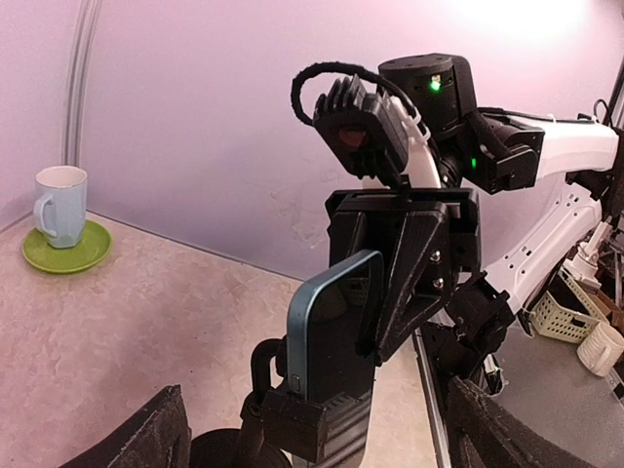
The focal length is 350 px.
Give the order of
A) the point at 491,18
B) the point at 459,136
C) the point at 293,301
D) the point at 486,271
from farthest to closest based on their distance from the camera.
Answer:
the point at 491,18
the point at 486,271
the point at 459,136
the point at 293,301

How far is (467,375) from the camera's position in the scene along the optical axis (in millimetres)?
428

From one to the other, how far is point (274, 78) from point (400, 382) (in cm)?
49.8

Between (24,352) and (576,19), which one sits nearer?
(24,352)

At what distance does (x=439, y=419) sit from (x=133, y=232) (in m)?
0.561

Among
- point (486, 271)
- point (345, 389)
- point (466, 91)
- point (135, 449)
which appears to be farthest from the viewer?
point (486, 271)

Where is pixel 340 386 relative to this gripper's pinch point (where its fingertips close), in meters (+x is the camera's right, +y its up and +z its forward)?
(0.010, -0.012, 0.038)

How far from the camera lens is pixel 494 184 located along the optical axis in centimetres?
26.2

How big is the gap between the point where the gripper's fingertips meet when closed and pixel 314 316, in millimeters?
29

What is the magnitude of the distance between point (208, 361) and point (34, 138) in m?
0.509

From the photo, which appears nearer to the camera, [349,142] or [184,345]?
[349,142]

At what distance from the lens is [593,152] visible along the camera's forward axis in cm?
28.7

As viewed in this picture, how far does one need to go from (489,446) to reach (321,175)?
21.45 inches

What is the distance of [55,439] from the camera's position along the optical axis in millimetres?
214

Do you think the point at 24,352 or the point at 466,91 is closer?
the point at 466,91

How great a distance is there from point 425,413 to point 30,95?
78.3 centimetres

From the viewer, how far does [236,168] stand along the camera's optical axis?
1.937ft

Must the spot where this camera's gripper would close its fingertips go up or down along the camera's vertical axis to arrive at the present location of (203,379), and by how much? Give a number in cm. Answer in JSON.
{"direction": "down", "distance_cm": 10.9}

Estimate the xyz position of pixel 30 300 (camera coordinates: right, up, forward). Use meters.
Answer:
(-0.366, -0.086, 0.336)

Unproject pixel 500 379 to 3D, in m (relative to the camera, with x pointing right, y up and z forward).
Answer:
(0.303, -0.234, 0.466)

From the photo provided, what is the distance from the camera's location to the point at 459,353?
1.406 ft

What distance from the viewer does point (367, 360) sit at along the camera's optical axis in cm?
15.8

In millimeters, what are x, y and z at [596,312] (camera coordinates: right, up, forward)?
(703, -193, 636)

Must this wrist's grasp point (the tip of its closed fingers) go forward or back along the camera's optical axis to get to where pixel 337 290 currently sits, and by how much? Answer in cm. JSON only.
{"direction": "forward", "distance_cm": 2.9}

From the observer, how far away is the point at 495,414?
0.068 m

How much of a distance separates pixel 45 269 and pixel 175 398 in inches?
17.17

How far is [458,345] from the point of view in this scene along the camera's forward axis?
429mm
